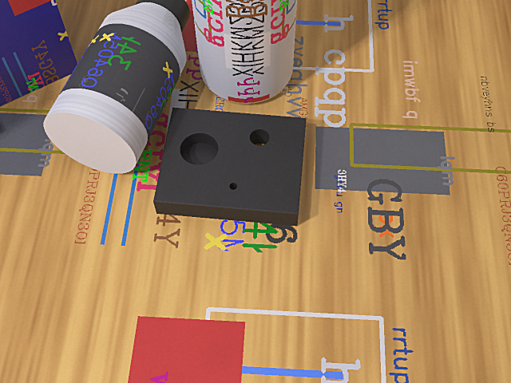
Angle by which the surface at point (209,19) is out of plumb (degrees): 0 deg
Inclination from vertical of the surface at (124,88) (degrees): 59 deg
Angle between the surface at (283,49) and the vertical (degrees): 0 deg
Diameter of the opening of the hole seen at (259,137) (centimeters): 1 cm
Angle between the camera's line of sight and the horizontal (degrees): 60 deg
